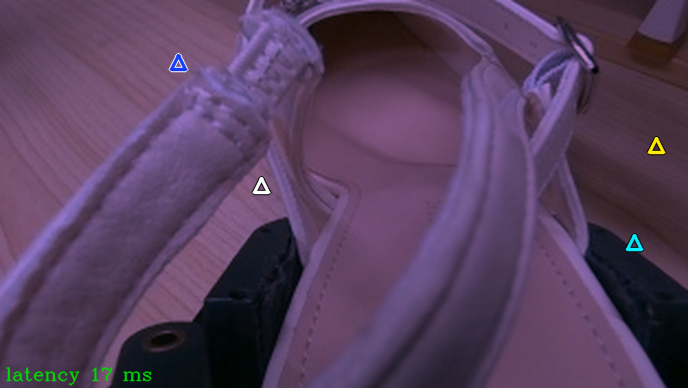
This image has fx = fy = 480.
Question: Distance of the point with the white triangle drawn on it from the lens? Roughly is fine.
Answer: about 17 cm

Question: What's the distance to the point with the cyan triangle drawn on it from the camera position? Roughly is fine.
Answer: about 13 cm

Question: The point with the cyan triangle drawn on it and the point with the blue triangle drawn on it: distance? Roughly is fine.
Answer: about 21 cm

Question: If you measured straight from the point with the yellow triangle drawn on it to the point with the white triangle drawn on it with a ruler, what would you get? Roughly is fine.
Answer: about 14 cm

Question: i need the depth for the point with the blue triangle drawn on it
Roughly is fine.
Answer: about 24 cm

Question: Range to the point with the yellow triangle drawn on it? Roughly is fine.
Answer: about 16 cm

